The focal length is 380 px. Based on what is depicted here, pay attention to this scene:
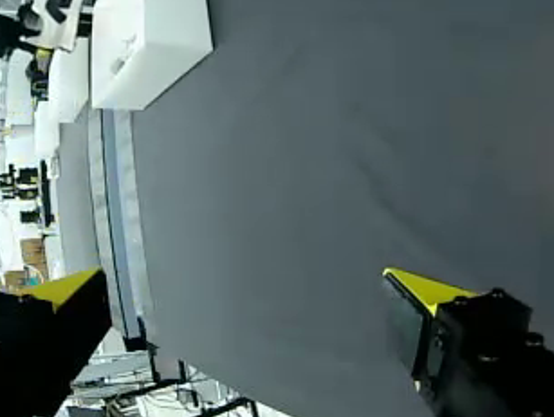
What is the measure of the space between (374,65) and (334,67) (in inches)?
2.42

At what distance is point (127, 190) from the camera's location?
1.092 metres

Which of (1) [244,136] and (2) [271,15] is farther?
(1) [244,136]

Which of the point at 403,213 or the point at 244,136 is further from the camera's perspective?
the point at 244,136

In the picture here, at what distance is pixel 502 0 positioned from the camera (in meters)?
0.276

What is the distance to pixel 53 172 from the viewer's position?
2.409 meters

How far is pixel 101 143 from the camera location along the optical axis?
1.318m

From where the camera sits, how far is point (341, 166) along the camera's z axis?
0.466 metres

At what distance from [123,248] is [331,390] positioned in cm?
99.0

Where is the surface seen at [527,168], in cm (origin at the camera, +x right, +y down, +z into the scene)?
(23.2, -2.5, 29.4)

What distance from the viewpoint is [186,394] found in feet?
6.555

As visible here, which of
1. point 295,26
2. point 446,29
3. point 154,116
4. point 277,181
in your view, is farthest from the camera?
point 154,116

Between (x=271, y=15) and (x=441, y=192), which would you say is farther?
(x=271, y=15)

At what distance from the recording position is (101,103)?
823 millimetres

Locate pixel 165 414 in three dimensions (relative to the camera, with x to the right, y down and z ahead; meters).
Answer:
(-1.050, 2.131, 3.318)

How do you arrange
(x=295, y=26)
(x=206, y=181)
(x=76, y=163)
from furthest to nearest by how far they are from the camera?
(x=76, y=163) → (x=206, y=181) → (x=295, y=26)

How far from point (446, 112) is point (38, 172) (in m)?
3.911

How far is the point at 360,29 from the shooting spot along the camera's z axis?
0.410 metres

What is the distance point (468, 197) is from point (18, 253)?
4708mm

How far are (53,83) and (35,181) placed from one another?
2486mm

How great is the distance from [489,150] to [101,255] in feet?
4.858

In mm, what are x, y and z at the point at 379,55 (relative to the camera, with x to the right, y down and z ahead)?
(121, -171, 397)

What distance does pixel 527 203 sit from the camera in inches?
11.75
